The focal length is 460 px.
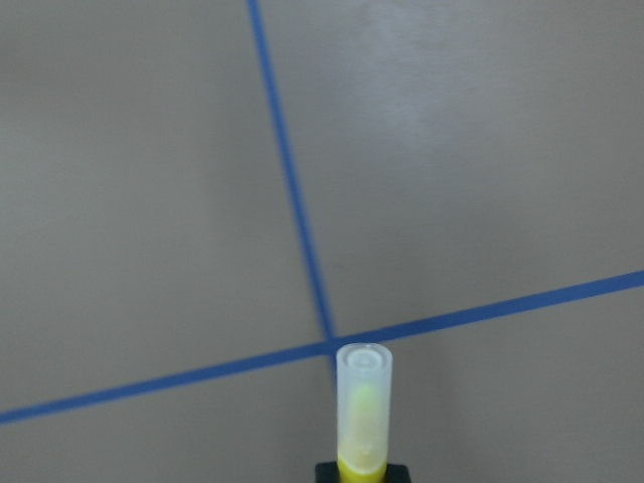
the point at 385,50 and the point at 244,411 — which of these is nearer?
the point at 244,411

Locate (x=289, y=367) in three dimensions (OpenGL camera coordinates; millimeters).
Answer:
(-26, -100, -361)

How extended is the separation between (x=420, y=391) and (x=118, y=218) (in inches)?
11.92

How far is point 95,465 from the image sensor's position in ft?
1.26

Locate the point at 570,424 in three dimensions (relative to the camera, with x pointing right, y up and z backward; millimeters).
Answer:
(165, -123, -309)

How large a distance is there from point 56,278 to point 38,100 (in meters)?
0.19

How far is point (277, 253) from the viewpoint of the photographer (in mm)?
383

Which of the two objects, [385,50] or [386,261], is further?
[385,50]

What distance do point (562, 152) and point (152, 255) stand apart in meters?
0.34

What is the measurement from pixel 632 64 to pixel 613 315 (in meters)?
0.19

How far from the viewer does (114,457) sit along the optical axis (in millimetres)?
382

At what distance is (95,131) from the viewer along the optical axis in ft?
1.49

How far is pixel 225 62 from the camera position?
0.43 metres

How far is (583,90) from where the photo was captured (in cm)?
34.8

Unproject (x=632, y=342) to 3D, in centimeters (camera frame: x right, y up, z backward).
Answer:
(20.7, -6.9, -30.9)

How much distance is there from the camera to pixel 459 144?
0.36m

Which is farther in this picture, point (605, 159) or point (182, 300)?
point (182, 300)

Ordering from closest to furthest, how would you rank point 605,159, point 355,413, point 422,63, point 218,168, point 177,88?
1. point 355,413
2. point 605,159
3. point 422,63
4. point 218,168
5. point 177,88

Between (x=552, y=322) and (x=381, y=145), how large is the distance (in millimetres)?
183

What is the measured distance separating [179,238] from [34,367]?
0.17m

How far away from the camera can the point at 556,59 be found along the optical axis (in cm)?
35.6

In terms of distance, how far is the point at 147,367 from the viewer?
39.0 centimetres

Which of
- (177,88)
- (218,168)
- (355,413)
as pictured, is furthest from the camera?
(177,88)
